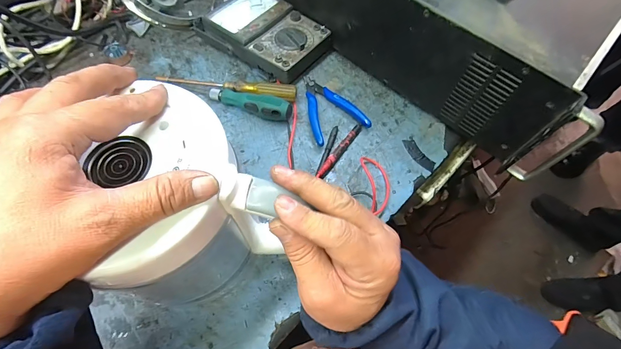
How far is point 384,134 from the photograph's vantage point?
0.444 metres

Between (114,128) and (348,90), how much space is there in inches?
13.80

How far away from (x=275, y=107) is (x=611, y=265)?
1.463 metres

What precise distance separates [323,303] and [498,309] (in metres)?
0.198

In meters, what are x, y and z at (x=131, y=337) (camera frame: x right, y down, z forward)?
(-0.182, 0.166, 0.323)

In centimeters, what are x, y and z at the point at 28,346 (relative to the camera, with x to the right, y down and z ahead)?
(-12.4, 7.6, 14.0)

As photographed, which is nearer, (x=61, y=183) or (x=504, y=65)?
(x=61, y=183)

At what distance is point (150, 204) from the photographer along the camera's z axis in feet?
0.566

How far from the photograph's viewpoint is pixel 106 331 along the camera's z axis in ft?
1.064

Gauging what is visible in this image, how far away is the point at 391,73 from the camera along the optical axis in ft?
1.473

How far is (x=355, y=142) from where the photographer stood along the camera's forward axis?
43.7cm

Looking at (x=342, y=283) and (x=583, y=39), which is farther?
(x=583, y=39)

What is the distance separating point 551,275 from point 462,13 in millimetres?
1244

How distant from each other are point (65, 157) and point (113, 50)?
0.405 metres

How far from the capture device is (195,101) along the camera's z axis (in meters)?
0.240

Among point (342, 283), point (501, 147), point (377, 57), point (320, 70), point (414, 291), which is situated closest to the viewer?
point (342, 283)

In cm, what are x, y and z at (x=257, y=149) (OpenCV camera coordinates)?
(-7.0, -3.3, 42.6)

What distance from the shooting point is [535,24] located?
13.56 inches

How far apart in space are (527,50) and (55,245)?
417 mm

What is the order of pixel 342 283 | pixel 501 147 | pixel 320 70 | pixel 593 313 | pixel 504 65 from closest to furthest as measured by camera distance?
pixel 342 283
pixel 504 65
pixel 501 147
pixel 320 70
pixel 593 313

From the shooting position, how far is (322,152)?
426 mm

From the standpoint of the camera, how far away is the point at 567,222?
1.250 metres

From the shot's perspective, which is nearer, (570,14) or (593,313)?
(570,14)
